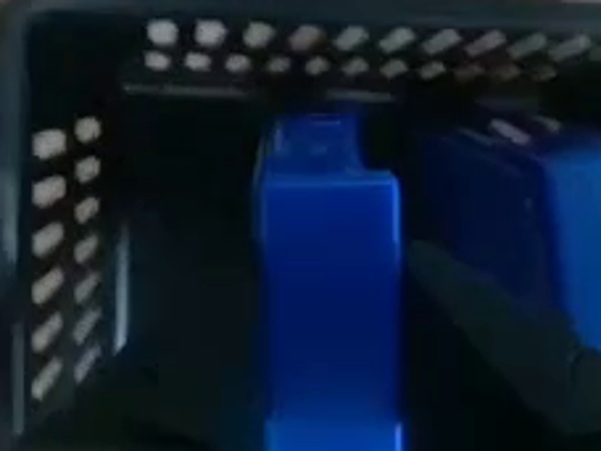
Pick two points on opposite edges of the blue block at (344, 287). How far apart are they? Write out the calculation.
Real size ≈ 1.5 cm
Edges: (264, 287), (399, 287)
Size in pixels = 399 - 264 = 135 px
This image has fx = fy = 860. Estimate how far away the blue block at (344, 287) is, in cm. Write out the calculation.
Depth = focal length * real size / size in pixels = 860 * 1.5 / 135 = 9.6 cm
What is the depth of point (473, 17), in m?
0.12
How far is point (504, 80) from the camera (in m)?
0.15
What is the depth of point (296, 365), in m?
0.09
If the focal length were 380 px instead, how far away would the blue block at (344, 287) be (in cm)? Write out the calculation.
Depth = focal length * real size / size in pixels = 380 * 1.5 / 135 = 4.2 cm
